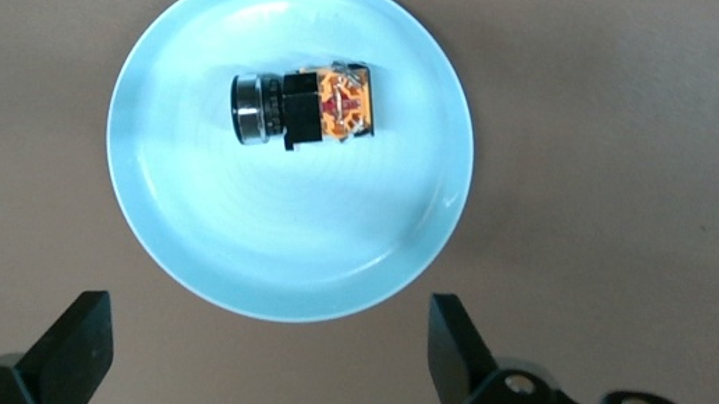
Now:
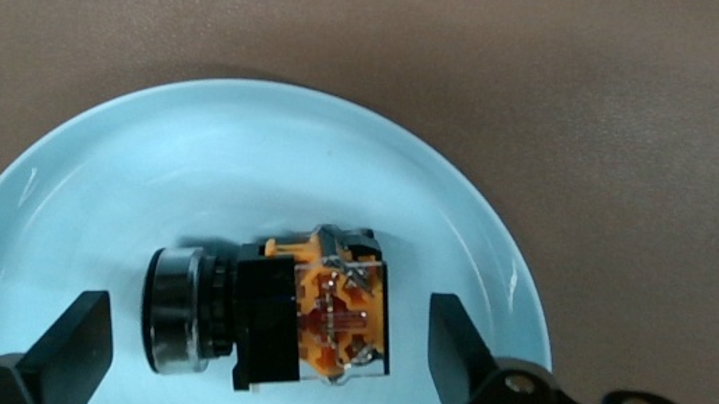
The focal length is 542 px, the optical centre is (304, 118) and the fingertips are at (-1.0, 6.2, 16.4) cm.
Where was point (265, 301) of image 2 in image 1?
[300, 95]
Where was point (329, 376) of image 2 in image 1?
[339, 139]
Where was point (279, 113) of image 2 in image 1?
out of view
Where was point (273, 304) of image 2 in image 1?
[305, 97]
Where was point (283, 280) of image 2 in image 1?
[310, 83]
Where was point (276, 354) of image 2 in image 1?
[308, 125]
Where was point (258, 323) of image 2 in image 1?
[297, 109]
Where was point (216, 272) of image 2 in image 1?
[271, 84]
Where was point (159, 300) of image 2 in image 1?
[241, 101]
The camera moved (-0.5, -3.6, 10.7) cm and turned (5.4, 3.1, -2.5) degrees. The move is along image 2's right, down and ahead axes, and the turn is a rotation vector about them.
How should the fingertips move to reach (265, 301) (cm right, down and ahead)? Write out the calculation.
Match in image 1: (300, 95)
Lens distortion: small
Without the rotation = (300, 95) rotated by (-5.4, -3.1, 2.5) degrees = (271, 145)
Parallax in y = 145 - 301 = -156 px
Pixels from centre = 145 - 118 = 27 px
Depth = (focal length * move down - pixels from centre * move ahead) / parallax = (542 * (-3.6) - 27 * 10.7) / (-156) = (-1951.2 - 288.9) / (-156) = -2240.1 / (-156) = 14.4 cm
Right of the camera = (x - centre x) * depth / focal length = (265 - 304) * 14.4 / 542 = -1.0 cm
Down from the camera = (y - centre y) * depth / focal length = (301 - 118) * 14.4 / 542 = 4.9 cm
Offset = (right, down, depth) - fingertips = (-1.0, 4.9, 14.4) - (-1.0, 6.2, 16.4) = (0.0, -1.3, -2.0) cm
Between the fingers? maybe
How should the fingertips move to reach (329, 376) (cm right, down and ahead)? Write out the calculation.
Match in image 1: (339, 139)
Lens distortion: small
Without the rotation = (339, 139) rotated by (-5.4, -3.1, 2.5) degrees = (308, 191)
Parallax in y = 191 - 376 = -185 px
Pixels from centre = 191 - 118 = 73 px
Depth = (focal length * move down - pixels from centre * move ahead) / parallax = (542 * (-3.6) - 73 * 10.7) / (-185) = (-1951.2 - 781.1) / (-185) = -2732.3 / (-185) = 14.8 cm
Right of the camera = (x - centre x) * depth / focal length = (329 - 304) * 14.8 / 542 = 0.7 cm
Down from the camera = (y - centre y) * depth / focal length = (376 - 118) * 14.8 / 542 = 7.0 cm
Offset = (right, down, depth) - fingertips = (0.7, 7.0, 14.8) - (-1.0, 6.2, 16.4) = (1.7, 0.8, -1.6) cm
Between the fingers? yes
